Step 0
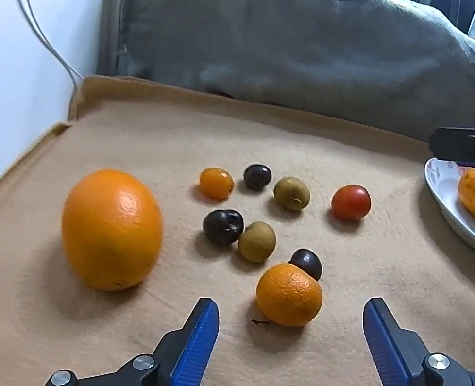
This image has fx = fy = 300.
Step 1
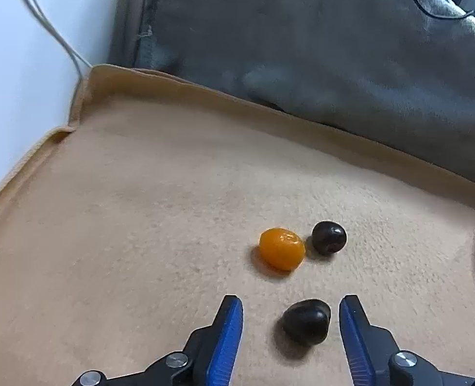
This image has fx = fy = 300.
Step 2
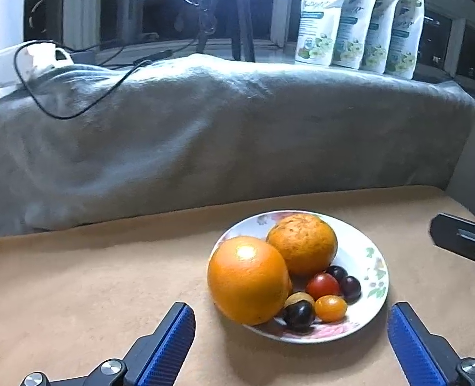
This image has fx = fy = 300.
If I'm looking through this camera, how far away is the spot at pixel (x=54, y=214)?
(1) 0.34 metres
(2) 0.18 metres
(1)

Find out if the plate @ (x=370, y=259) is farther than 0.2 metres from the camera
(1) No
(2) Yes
(2)

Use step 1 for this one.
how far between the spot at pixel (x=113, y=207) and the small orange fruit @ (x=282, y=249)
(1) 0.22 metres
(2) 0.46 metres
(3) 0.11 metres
(3)

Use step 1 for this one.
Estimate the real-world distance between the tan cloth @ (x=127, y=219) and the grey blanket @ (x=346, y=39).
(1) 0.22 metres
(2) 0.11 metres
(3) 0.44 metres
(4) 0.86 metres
(1)

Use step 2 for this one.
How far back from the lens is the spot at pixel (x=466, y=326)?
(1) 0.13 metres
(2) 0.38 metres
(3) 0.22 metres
(3)

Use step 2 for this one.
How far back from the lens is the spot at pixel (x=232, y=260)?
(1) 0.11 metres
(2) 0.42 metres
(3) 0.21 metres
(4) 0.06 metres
(3)

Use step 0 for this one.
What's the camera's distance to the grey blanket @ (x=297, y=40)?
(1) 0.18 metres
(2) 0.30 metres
(2)

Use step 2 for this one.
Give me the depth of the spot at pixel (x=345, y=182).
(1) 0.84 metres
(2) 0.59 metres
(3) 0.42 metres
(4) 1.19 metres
(3)

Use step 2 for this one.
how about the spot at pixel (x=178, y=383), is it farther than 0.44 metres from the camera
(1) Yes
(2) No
(2)

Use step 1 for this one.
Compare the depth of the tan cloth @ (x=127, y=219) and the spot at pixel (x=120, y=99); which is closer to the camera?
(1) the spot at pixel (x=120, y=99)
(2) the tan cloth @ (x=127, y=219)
(2)

